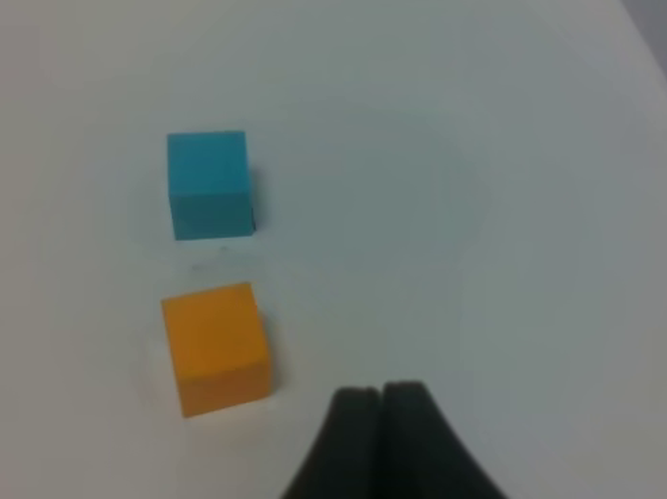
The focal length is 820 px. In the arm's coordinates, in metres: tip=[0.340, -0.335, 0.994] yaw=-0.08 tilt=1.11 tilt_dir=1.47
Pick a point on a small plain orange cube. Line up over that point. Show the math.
Small plain orange cube: at (218, 346)
Where the gripper would land: below the picture
Gap right in the picture ≈ -0.043 m
Gap up in the picture ≈ 0.137 m
Picture right, in the arm's axes = (cos(yaw), sin(yaw)) = (cos(-0.08), sin(-0.08)) = (0.997, -0.080)
Picture up, in the arm's axes = (-sin(yaw), cos(yaw)) = (0.080, 0.997)
Move = gap right × picture right + gap up × picture up = -0.043 × (0.997, -0.080) + 0.137 × (0.080, 0.997) = (-0.032, 0.140) m
Goal = tip + move = (0.340, -0.335) + (-0.032, 0.140) = (0.308, -0.195) m
Distance to move = √((-0.032)² + 0.140²) = 0.144 m
Lined up before the move (within 0.02 m)? 0.144 ≥ 0.02, so no
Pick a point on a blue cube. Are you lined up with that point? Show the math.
Blue cube: at (210, 177)
Where the gripper would land: below the picture
Gap right in the picture ≈ -0.055 m
Gap up in the picture ≈ 0.233 m
Picture right, in the arm's axes = (cos(yaw), sin(yaw)) = (cos(-0.08), sin(-0.08)) = (0.997, -0.080)
Picture up, in the arm's axes = (-sin(yaw), cos(yaw)) = (0.080, 0.997)
Move = gap right × picture right + gap up × picture up = -0.055 × (0.997, -0.080) + 0.233 × (0.080, 0.997) = (-0.036, 0.237) m
Goal = tip + move = (0.340, -0.335) + (-0.036, 0.237) = (0.304, -0.098) m
Distance to move = √((-0.036)² + 0.237²) = 0.240 m
Lined up (within 0.02 m)? 0.240 ≥ 0.02, so no
